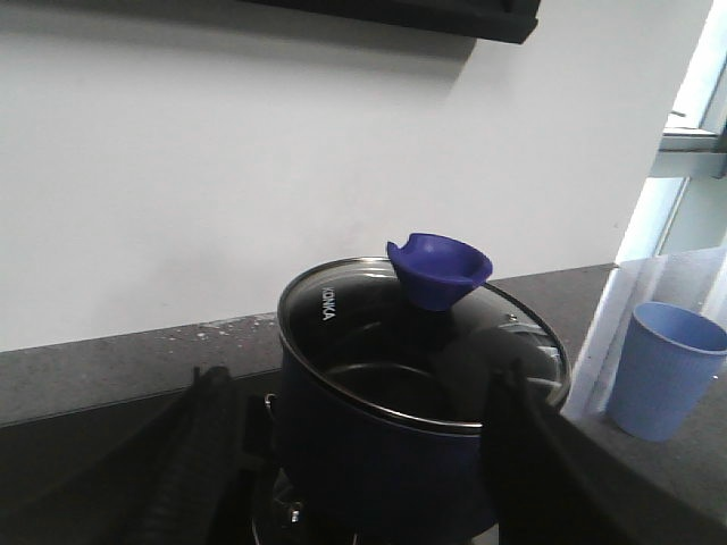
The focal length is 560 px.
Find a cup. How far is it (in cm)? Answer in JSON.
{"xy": [675, 349], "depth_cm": 45.4}
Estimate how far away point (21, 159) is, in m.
0.409
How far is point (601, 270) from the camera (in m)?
0.850
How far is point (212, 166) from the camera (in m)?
0.485
